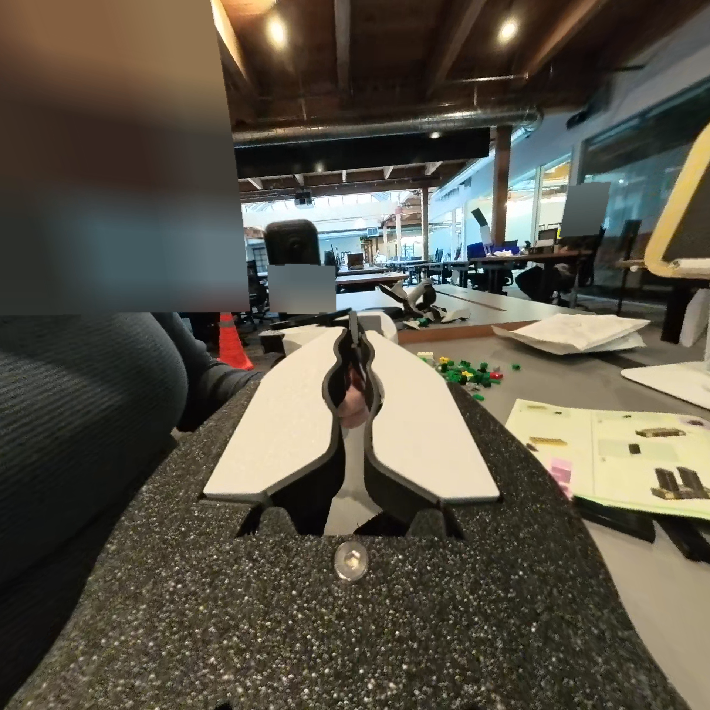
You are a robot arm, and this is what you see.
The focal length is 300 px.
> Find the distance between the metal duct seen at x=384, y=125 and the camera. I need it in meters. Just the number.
4.20
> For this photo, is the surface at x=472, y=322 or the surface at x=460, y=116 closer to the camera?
surface at x=472, y=322
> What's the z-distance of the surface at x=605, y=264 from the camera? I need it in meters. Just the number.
4.17
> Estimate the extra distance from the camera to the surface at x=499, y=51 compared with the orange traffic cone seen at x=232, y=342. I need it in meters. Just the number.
1.19
